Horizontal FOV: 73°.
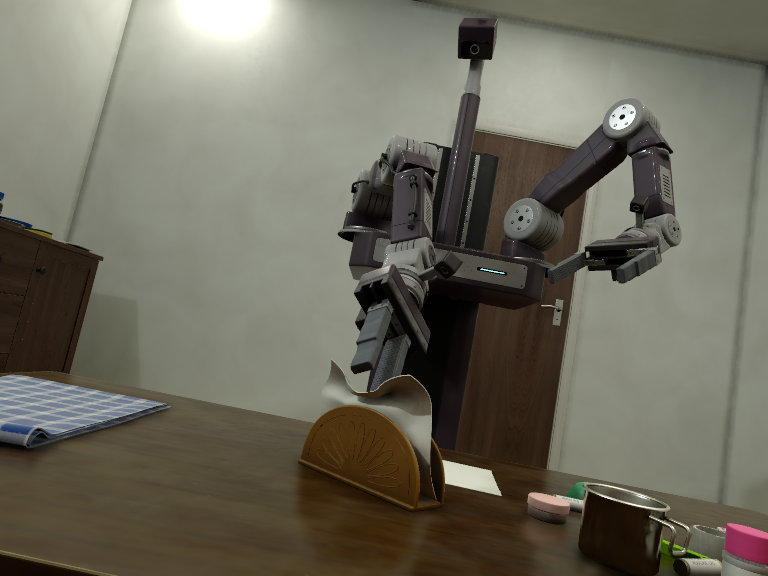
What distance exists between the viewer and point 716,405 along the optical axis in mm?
2910

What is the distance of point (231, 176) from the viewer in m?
3.040

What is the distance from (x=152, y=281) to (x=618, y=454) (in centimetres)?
279.9

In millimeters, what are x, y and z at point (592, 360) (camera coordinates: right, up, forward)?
(1184, -412, 2932)

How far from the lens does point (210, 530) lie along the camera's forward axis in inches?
13.47

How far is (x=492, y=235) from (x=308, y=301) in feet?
3.721

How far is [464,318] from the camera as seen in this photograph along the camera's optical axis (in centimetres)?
134.6

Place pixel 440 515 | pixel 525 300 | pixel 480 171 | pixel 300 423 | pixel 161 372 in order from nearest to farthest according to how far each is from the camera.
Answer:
pixel 440 515
pixel 300 423
pixel 525 300
pixel 480 171
pixel 161 372

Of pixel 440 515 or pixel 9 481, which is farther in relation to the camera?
pixel 440 515

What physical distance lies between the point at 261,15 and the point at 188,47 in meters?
0.485

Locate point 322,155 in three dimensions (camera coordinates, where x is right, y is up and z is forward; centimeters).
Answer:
(-36.5, 78.6, 306.3)

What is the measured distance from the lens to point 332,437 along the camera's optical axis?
1.806ft

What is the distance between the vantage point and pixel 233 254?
2.982m

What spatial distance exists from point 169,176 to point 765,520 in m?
3.078

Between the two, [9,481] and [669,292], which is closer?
[9,481]

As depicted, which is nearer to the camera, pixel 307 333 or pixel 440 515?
pixel 440 515

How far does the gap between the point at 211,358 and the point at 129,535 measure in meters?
2.731

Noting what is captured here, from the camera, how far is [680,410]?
2.904 metres

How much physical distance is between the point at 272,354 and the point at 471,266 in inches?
79.84

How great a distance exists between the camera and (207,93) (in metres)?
3.102

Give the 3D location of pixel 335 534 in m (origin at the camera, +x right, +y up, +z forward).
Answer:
(-0.036, -0.180, 0.378)

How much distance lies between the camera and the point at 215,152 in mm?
3057

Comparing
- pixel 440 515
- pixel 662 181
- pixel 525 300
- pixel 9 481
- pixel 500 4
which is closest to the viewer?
pixel 9 481
